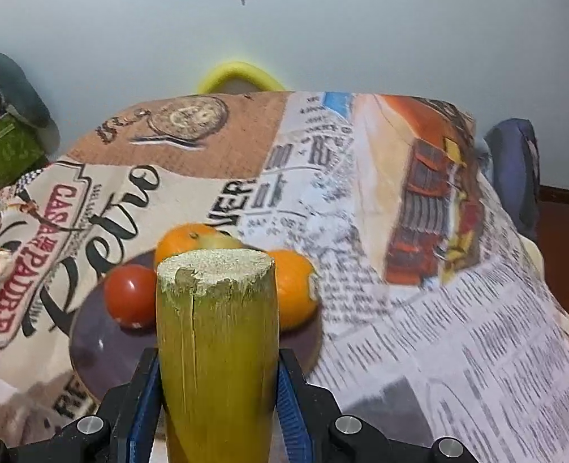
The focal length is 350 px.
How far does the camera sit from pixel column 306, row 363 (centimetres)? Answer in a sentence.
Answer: The z-distance from the camera to pixel column 306, row 363 is 22.1 centimetres.
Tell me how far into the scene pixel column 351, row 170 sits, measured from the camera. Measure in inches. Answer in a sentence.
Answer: From the lens, pixel column 351, row 170 is about 16.0 inches away.
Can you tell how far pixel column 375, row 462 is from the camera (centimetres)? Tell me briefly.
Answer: Pixel column 375, row 462 is at a depth of 6.2 centimetres.
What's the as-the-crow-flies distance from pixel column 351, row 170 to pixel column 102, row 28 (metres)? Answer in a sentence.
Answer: In the real scene, pixel column 351, row 170 and pixel column 102, row 28 are separated by 1.248 metres, point to point.
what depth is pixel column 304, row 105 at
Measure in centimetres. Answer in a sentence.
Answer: Measured from the camera, pixel column 304, row 105 is 54.0 centimetres away.
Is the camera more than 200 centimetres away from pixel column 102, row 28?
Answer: no
